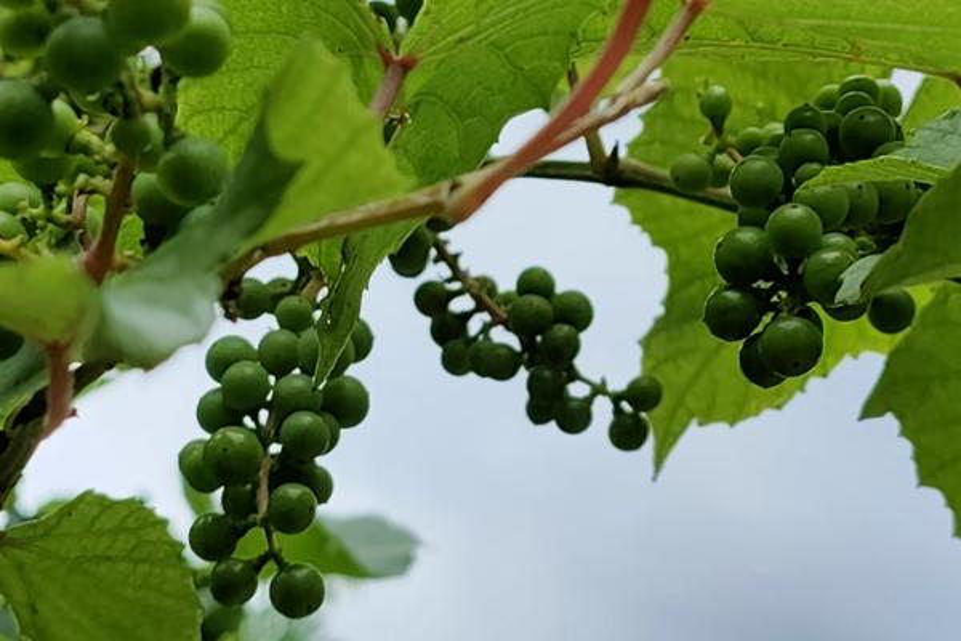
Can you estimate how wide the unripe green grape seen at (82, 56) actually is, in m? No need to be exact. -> 0.01 m
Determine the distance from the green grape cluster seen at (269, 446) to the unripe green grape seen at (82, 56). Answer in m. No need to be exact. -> 0.16 m
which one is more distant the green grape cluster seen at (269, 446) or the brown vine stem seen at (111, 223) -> the green grape cluster
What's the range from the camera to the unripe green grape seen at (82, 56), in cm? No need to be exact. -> 40 cm
